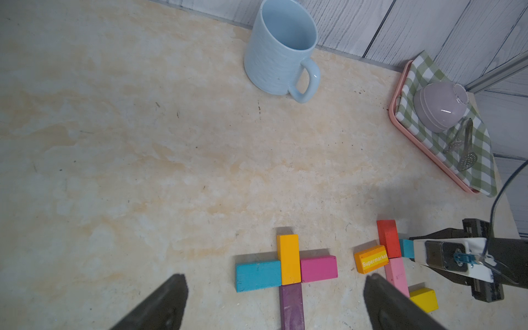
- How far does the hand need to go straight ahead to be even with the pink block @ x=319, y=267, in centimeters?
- About 11.9 cm, forward only.
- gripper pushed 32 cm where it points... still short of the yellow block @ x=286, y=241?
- nope
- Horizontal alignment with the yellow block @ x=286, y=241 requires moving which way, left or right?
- Looks like right.
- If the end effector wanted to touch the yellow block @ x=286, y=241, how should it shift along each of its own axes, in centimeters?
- The fingertips will meet the yellow block @ x=286, y=241 after a gripper-frame move of 2.5 cm to the right, 11.1 cm down and 13.0 cm forward.
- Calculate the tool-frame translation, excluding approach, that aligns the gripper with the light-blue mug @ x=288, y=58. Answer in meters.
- Go 0.028 m to the right and 0.105 m up.
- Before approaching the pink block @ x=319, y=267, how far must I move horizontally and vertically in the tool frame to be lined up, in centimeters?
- To line the gripper up with the pink block @ x=319, y=267 in its own frame, it should move 7.3 cm to the right and 14.7 cm down.
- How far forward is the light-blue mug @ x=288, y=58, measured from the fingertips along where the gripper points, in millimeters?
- 241 mm in the pointing direction.
